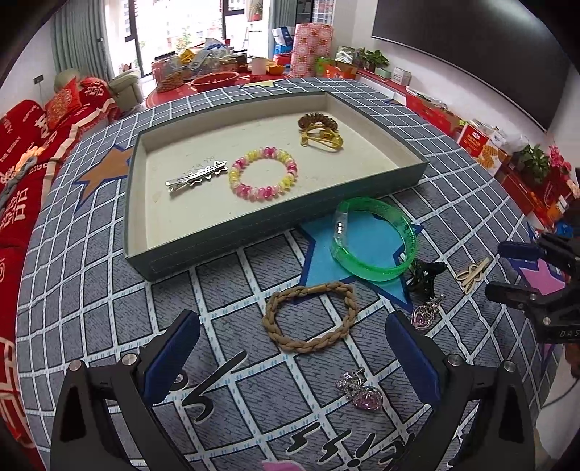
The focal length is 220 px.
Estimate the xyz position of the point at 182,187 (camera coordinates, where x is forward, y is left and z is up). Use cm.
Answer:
(19.6, 10.9, 6.0)

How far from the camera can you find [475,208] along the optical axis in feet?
0.71

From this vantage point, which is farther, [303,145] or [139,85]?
[139,85]

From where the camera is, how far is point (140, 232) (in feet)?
0.51

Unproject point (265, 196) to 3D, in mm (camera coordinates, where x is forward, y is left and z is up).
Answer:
(188, 24, 44)

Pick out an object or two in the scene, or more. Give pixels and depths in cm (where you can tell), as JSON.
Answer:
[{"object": "braided bracelet", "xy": [311, 317]}, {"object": "pink-yellow bead bracelet", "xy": [264, 174]}, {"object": "silver clip", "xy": [196, 176], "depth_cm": 19.8}, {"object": "grey tray", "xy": [276, 232], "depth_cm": 17.3}, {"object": "red sofa", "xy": [25, 145]}, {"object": "green bangle", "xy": [375, 239]}]

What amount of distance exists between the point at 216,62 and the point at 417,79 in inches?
69.45

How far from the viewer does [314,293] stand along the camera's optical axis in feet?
0.49

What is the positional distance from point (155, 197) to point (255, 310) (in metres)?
0.15

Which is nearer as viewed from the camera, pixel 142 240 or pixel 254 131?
pixel 142 240

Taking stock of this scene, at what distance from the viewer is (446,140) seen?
1.037 feet

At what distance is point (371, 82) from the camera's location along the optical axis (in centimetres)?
160.9

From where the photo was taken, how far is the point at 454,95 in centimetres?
116.3

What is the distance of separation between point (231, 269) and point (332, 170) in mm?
144

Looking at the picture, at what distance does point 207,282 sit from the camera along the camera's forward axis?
0.487 feet

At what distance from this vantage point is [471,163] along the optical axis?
0.928 feet

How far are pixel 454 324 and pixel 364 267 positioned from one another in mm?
94

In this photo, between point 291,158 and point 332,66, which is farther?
point 332,66
